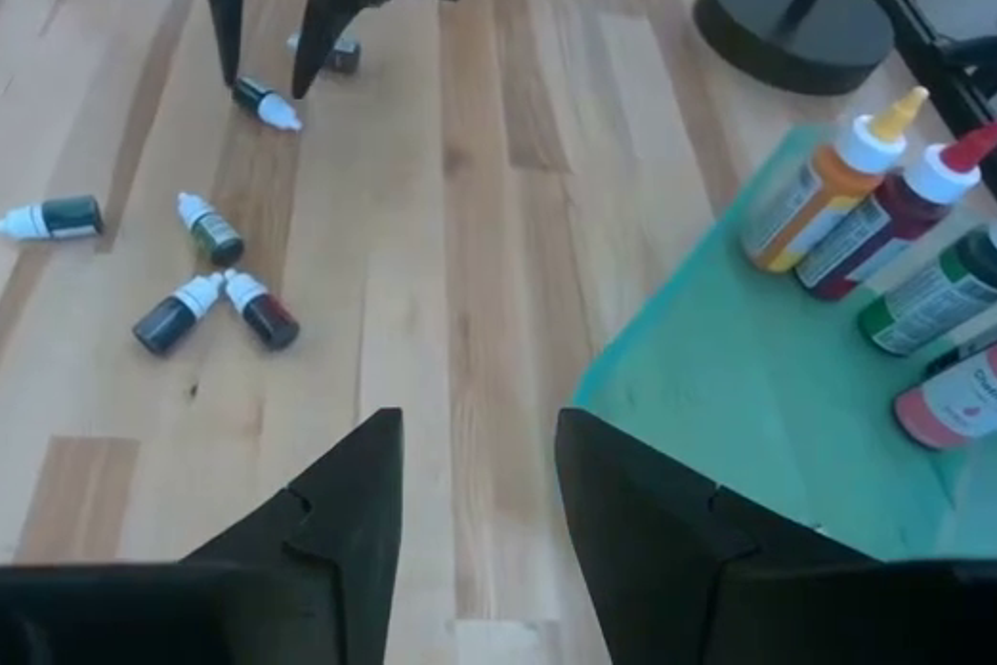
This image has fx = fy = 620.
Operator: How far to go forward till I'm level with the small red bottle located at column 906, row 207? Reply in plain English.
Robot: I'd say 8.4 in.
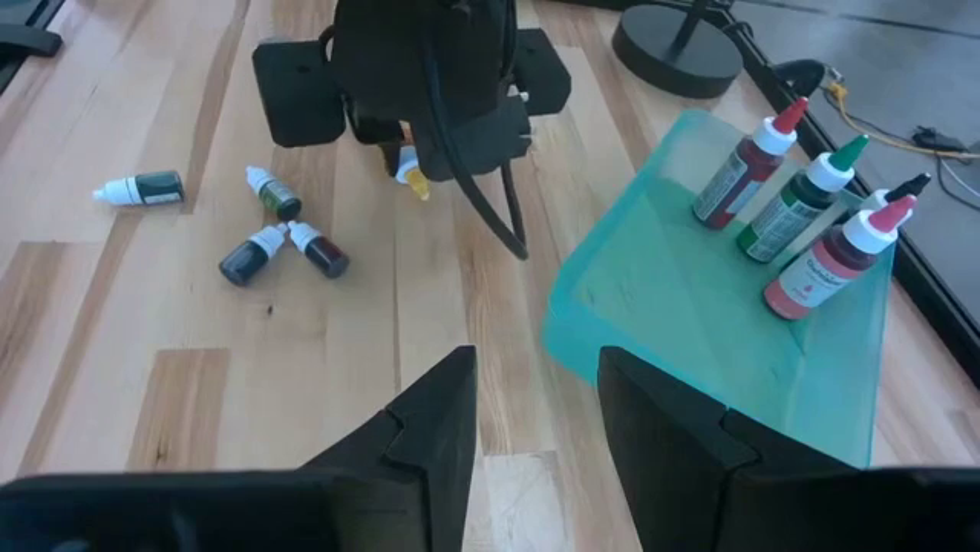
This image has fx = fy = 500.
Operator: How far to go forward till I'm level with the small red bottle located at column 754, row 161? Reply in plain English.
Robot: I'd say 11.3 in.
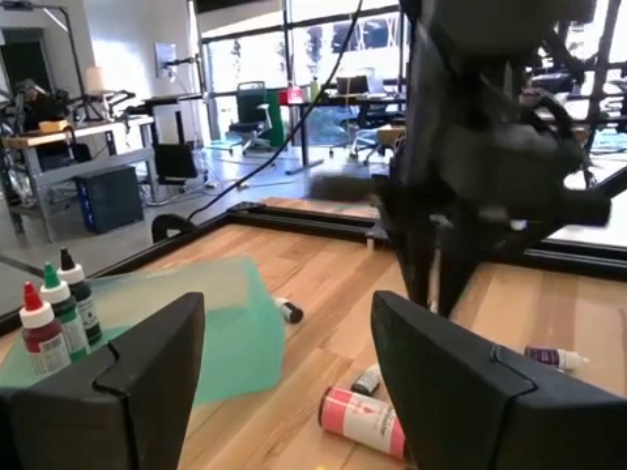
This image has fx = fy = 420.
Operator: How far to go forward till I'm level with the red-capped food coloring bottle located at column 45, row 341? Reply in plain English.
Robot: I'd say 9.3 in.
